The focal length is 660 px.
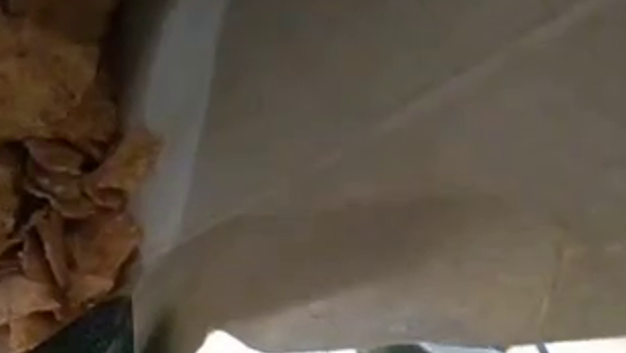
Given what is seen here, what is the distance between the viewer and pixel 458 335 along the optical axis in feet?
0.262

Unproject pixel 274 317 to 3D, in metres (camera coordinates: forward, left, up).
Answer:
(0.086, 0.005, -0.019)

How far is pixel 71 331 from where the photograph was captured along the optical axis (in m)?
0.083

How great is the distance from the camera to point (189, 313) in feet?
0.308

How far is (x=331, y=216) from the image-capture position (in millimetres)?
83

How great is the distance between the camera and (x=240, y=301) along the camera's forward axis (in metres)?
0.089

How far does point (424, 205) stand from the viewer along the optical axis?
7.7 cm

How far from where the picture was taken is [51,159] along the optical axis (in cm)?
9.6

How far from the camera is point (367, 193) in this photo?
0.262ft

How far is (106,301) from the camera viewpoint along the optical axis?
96mm
